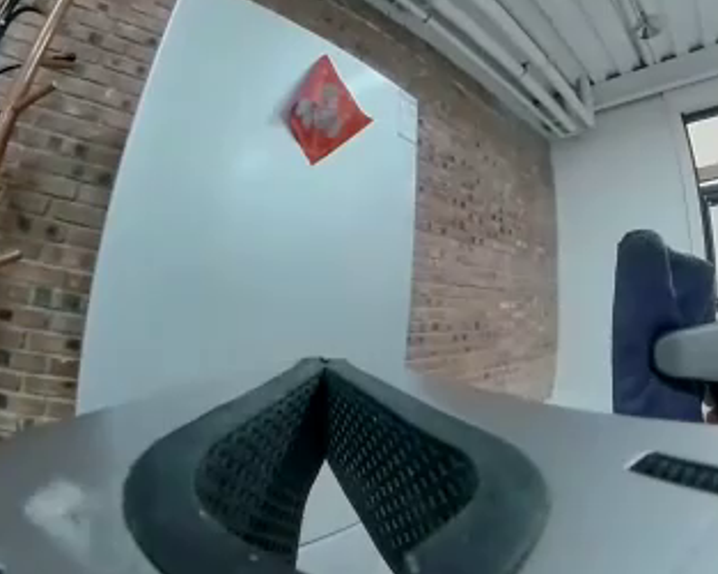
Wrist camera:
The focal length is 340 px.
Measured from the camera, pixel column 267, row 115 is 438 mm away.
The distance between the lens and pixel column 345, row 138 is 523 mm.
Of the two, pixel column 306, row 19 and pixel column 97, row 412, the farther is pixel column 306, row 19.
